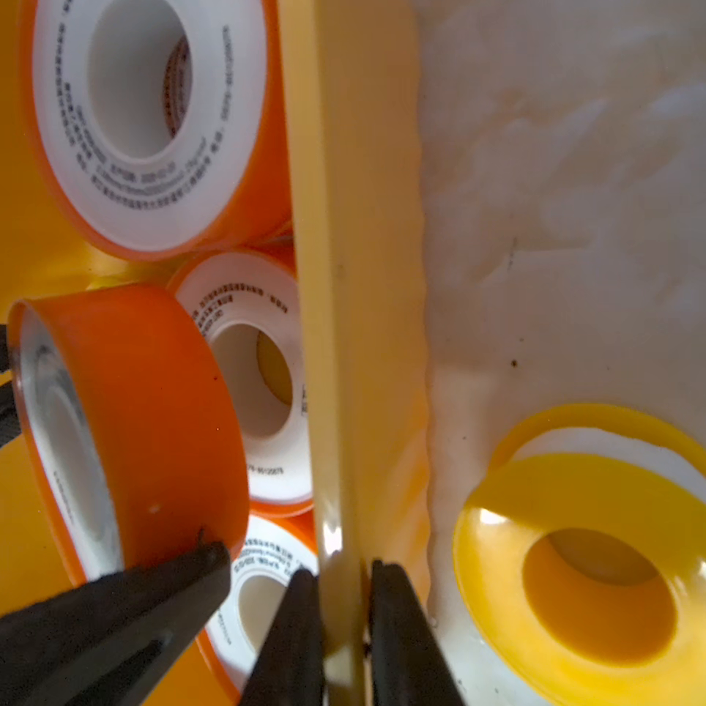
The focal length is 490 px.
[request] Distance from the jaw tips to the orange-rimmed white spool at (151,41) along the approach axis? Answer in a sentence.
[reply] Along the gripper's pointing direction, the orange-rimmed white spool at (151,41) lies ahead of the fingertips by 2.9 inches.
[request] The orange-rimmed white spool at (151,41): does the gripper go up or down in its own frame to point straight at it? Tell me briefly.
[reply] It's up in the gripper's frame.
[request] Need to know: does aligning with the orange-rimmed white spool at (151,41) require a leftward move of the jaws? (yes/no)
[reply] Yes.
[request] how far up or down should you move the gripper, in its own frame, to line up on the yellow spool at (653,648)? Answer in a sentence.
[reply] In the end effector frame, the vertical misalignment between the approach axis and the yellow spool at (653,648) is 0.4 inches down.
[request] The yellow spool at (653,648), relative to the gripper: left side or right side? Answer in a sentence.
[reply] In this image, the yellow spool at (653,648) sits on the gripper's right.
